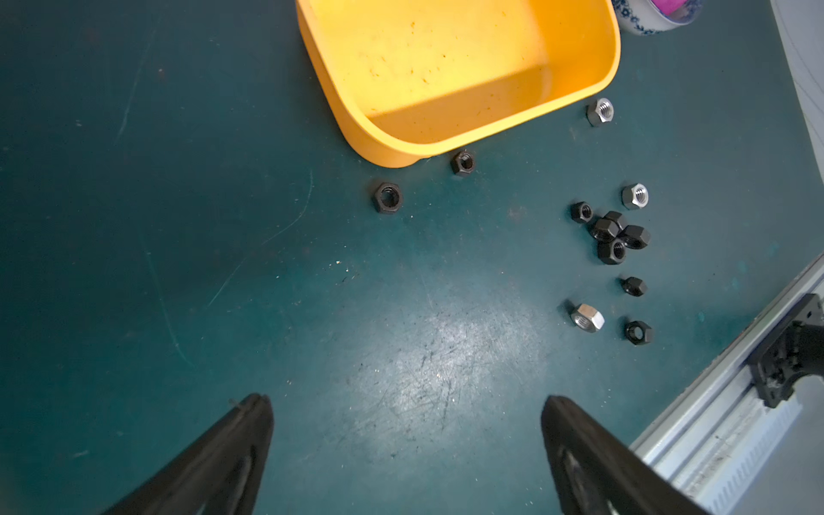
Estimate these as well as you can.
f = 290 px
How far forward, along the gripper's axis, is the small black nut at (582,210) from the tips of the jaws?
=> About 21.1 centimeters, forward only.
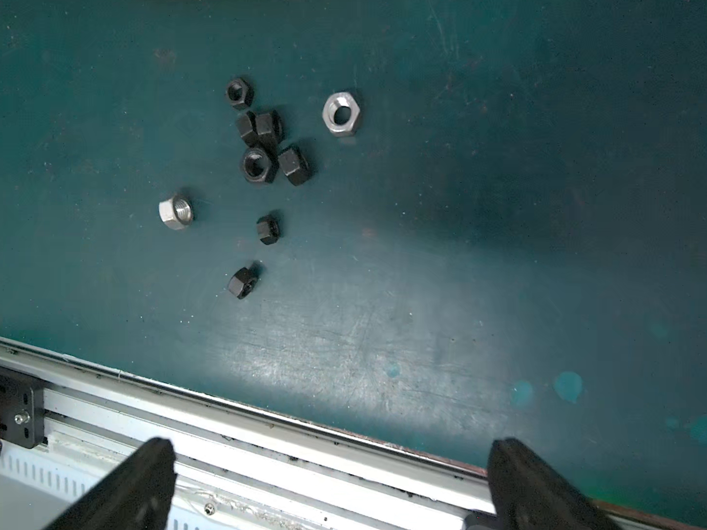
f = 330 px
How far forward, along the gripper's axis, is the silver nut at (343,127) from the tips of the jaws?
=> About 18.5 centimeters, forward only.
